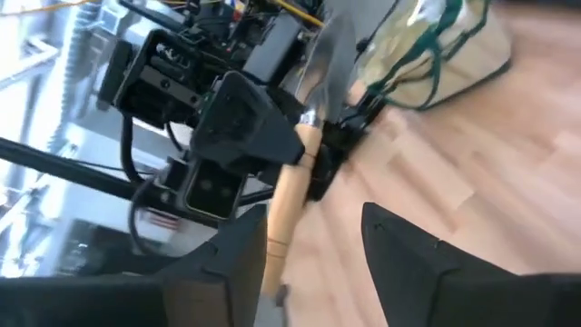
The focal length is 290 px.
Q: Tell me if the tool tip is pointed at the turned pale-wood trowel handle at <285, 212> with no more than 0.5 inches of miss. Return a boolean.
A: False
Q: Is the turned pale-wood trowel handle at <285, 212> still farther away than 0.6 inches along the line the tool tip is pointing? Return a boolean.
A: True
